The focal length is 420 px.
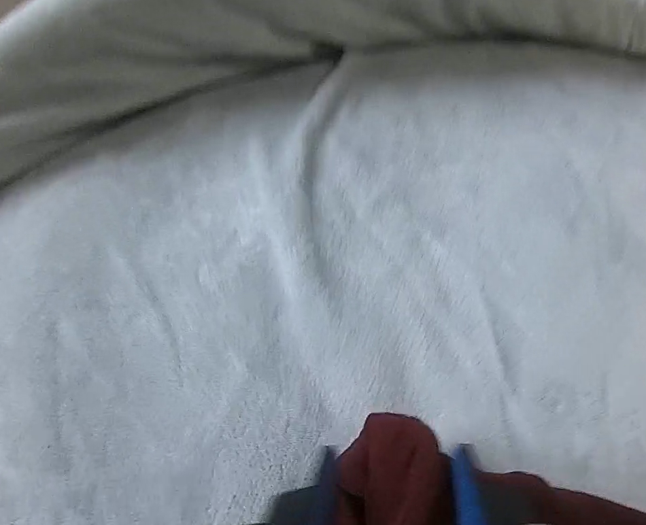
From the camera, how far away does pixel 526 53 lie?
30.7 centimetres

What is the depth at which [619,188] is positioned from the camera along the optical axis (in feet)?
0.76

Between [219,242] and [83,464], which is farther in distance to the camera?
[219,242]

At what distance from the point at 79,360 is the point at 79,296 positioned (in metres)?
0.03

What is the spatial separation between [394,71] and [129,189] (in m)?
0.19

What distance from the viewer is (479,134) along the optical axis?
0.790 feet

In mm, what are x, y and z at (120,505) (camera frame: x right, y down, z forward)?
(-82, 86, 127)

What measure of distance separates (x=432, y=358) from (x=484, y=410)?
3.2cm

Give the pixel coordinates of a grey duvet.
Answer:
(259, 22)

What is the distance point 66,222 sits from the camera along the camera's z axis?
193 millimetres

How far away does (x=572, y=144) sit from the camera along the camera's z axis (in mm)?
247

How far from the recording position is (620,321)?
0.18 m

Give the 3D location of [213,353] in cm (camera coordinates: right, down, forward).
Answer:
(-4.5, 3.5, 16.3)

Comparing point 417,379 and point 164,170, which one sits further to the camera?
point 164,170

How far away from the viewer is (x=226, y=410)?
15.1 cm

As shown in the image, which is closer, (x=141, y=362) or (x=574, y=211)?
(x=141, y=362)

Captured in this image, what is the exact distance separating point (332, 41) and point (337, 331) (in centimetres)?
21.4

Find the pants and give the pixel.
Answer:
[396, 498]

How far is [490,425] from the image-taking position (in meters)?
0.15
